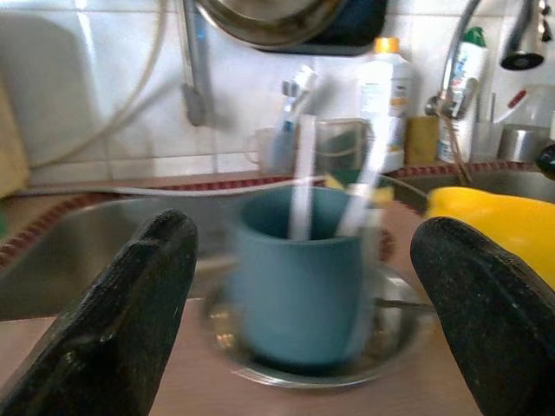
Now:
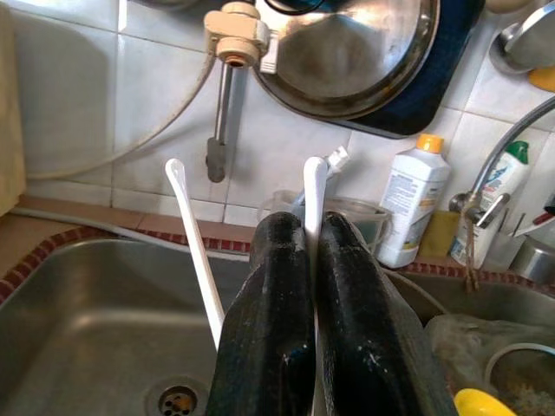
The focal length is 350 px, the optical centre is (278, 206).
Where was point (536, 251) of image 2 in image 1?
[519, 133]
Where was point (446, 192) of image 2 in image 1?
[418, 99]
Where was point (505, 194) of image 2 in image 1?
[471, 79]
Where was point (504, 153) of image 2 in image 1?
[462, 44]
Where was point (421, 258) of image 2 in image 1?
[410, 164]
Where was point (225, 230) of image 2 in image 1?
[219, 176]
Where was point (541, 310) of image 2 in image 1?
[537, 186]
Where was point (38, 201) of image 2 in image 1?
[44, 185]
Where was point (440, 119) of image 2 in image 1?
[392, 25]
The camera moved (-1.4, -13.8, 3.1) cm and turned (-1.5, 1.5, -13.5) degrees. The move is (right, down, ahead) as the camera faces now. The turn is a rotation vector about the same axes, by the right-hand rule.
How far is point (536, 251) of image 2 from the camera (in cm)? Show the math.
Match in image 1: (519, 133)
Lens distortion: small
Without the rotation = (519, 133) rotated by (1.5, -1.5, 13.5) degrees = (518, 181)
Disparity in y = 181 - 251 = -70 px
Pixels from centre = 181 - 206 = -25 px
Depth = (focal length * move down - pixels from centre * move ahead) / disparity = (350 * (-13.8) - (-25) * 3.1) / (-70) = (-4830 - (-77.5)) / (-70) = -4752.5 / (-70) = 67.9 cm
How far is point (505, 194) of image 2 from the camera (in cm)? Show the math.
Match in image 1: (471, 79)
Lens distortion: small
Without the rotation = (471, 79) rotated by (1.5, -1.5, 13.5) degrees = (486, 118)
Disparity in y = 118 - 194 = -76 px
Pixels from centre = 118 - 206 = -88 px
Depth = (focal length * move down - pixels from centre * move ahead) / disparity = (350 * (-13.8) - (-88) * 3.1) / (-76) = (-4830 - (-272.8)) / (-76) = -4557.2 / (-76) = 60.0 cm
